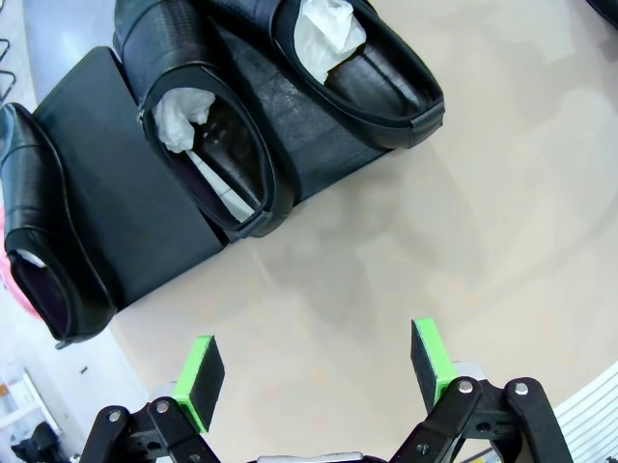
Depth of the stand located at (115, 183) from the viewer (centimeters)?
Roughly 31.1 cm.
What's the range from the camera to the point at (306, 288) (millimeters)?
Roughly 378 mm.
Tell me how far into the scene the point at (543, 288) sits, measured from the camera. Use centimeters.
Roughly 33.6 cm.
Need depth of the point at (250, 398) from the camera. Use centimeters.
Roughly 40.0 cm.
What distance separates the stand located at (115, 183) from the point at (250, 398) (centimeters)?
Roughly 29.5 cm.
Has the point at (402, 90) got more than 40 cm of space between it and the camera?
No.
